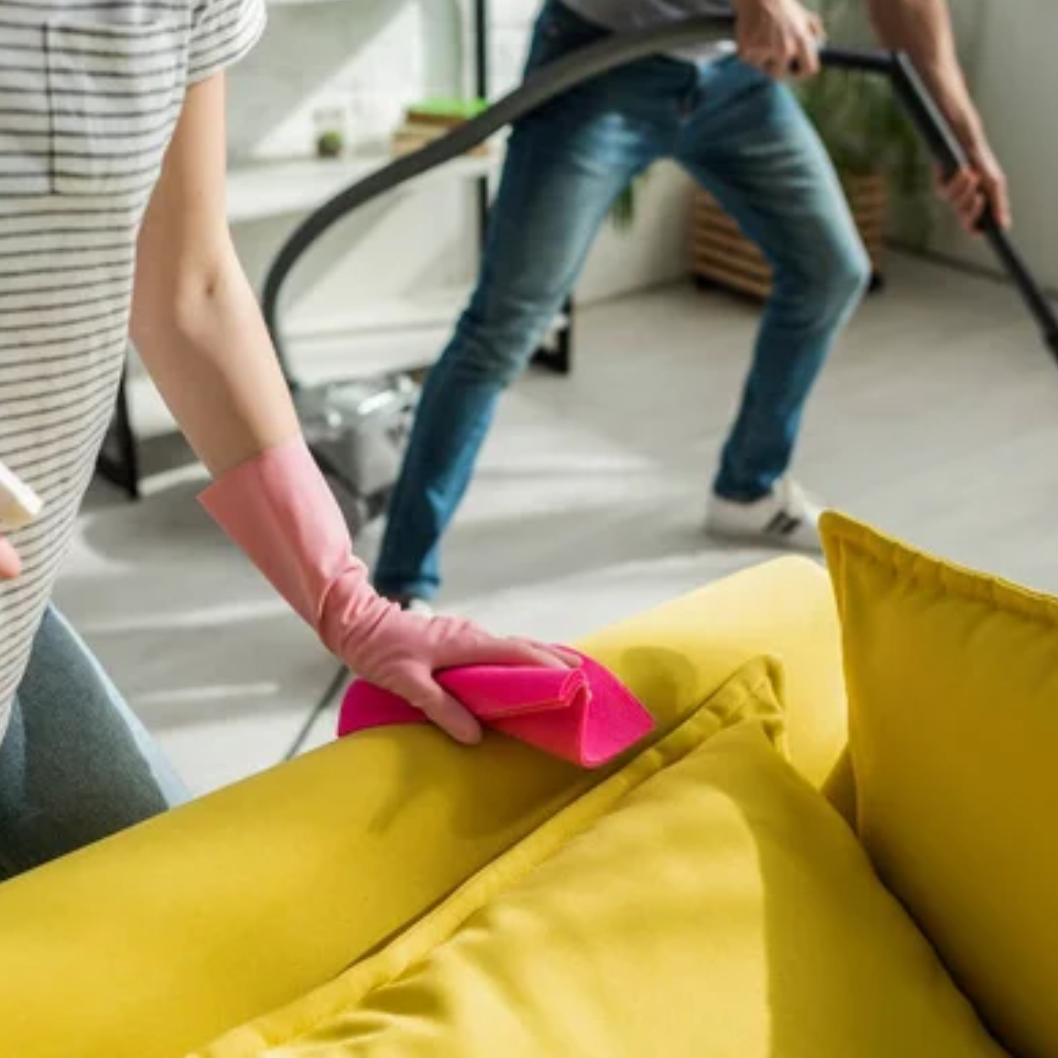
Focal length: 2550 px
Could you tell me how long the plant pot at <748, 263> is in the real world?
Approximately 0.35 metres.

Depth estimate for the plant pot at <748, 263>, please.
Approximately 4.44 metres.

